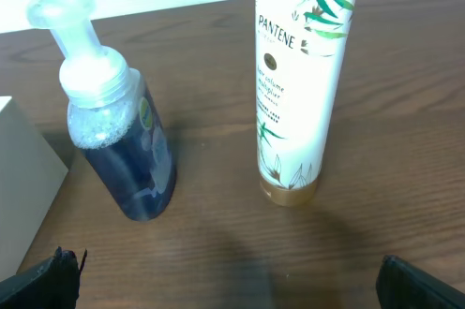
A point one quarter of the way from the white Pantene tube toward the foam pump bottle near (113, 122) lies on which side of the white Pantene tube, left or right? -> Left
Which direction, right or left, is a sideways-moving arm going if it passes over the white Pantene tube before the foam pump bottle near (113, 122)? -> Left
